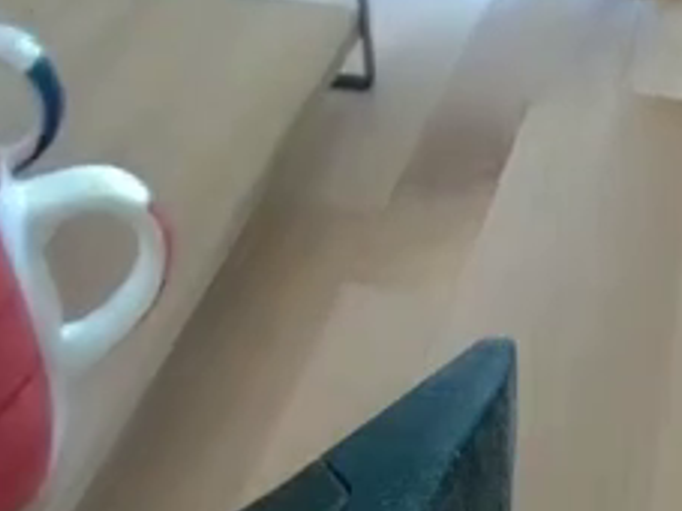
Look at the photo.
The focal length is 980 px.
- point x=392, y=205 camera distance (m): 0.467
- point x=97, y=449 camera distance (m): 0.339
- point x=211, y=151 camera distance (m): 0.438
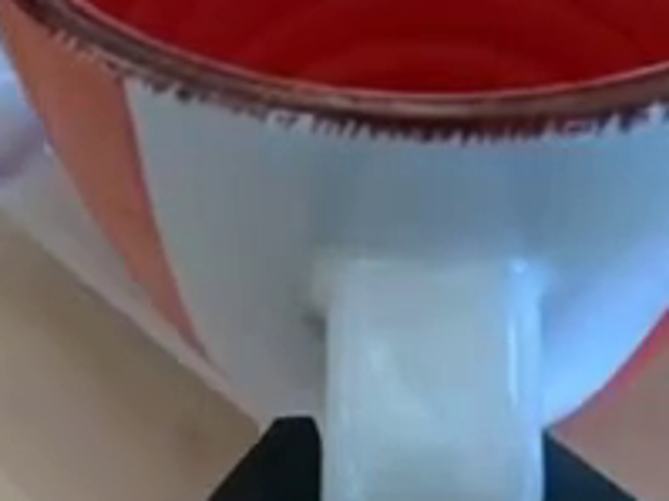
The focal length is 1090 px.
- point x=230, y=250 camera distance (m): 0.097
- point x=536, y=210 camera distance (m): 0.086
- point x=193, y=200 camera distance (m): 0.093
